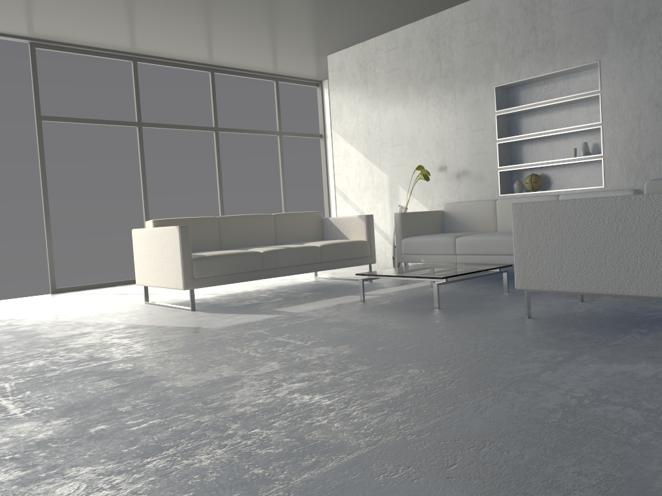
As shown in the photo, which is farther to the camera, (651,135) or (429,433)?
(651,135)

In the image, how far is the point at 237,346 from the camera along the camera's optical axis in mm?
2700

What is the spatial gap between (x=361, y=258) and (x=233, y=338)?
2247mm

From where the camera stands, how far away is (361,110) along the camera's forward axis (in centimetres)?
642

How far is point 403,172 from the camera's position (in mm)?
6029

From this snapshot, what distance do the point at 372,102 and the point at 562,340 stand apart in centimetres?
439

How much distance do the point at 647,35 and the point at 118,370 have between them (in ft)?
13.8

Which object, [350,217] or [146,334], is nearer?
[146,334]

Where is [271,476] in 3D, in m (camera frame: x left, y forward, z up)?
(0.13, 1.29, -0.52)

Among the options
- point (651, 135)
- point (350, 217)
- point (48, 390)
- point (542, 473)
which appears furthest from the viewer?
point (350, 217)

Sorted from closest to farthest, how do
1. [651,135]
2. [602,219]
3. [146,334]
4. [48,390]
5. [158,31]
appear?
[48,390] < [602,219] < [146,334] < [651,135] < [158,31]

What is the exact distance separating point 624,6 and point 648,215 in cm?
266

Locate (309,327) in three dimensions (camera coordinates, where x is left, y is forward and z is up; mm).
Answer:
(112, 3058, -426)

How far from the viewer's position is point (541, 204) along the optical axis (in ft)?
9.06

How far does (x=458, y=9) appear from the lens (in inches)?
211

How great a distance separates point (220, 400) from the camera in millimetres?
1877

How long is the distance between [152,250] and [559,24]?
3.70 metres

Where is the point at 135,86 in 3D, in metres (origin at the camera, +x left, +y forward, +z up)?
(2.14, 6.27, 1.77)

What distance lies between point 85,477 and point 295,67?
255 inches

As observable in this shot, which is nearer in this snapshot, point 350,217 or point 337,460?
point 337,460

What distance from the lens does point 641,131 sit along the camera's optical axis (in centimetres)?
427

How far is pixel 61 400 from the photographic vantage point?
199 centimetres

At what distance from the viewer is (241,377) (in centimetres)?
215
